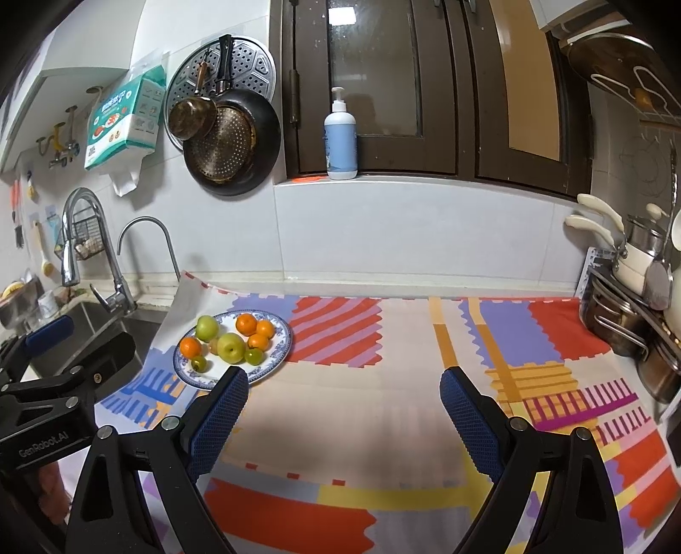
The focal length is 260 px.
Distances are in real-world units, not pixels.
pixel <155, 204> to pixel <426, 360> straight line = 70.5 cm
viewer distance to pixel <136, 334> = 49.1 cm
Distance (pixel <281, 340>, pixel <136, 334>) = 40.8 cm
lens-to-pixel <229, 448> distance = 25.7 cm
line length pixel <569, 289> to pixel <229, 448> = 75.4 cm
